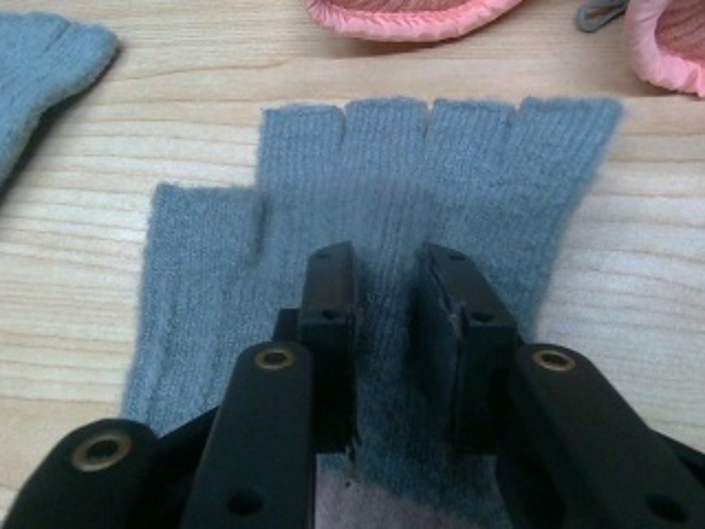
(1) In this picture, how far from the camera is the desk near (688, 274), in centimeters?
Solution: 11.4 centimeters
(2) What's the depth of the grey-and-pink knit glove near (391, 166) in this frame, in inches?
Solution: 4.1 inches
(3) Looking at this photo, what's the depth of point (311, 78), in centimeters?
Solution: 15.8 centimeters
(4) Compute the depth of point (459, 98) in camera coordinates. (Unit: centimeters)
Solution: 14.6 centimeters
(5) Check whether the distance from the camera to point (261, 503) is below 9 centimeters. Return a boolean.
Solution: true
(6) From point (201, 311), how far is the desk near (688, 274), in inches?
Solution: 4.4 inches
